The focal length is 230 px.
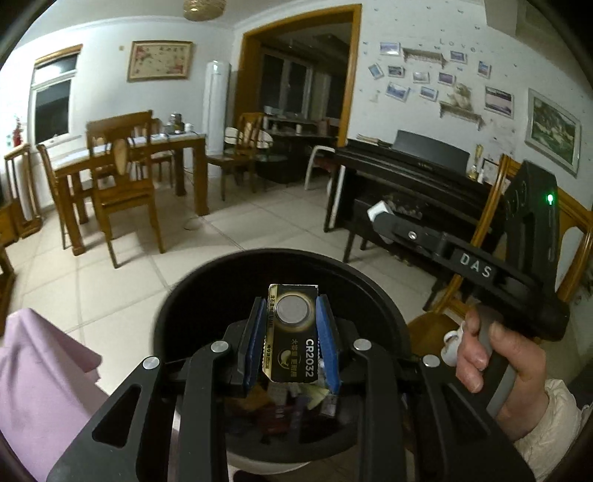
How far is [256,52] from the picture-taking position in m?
2.735

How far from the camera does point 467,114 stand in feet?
3.872

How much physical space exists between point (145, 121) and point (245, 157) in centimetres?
168.8

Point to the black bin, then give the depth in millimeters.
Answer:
(193, 297), 247 millimeters

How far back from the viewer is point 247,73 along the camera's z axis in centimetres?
288.6

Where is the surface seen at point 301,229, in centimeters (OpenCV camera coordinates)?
(9.8, -17.6, 207.2)

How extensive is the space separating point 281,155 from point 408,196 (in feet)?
6.784

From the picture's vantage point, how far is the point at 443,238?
117 millimetres

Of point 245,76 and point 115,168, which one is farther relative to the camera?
point 245,76

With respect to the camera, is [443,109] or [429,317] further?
[443,109]

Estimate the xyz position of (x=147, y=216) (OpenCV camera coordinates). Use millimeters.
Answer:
(-1443, -330, 1971)

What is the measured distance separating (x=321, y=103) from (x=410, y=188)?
431.0 centimetres

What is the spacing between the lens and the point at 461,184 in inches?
44.16

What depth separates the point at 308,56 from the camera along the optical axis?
133.95 inches

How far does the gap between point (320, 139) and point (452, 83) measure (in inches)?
102.06

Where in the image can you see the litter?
(297, 400)

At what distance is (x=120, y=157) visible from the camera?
102.2 centimetres

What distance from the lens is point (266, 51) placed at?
9.990ft

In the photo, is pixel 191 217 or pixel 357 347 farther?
pixel 191 217
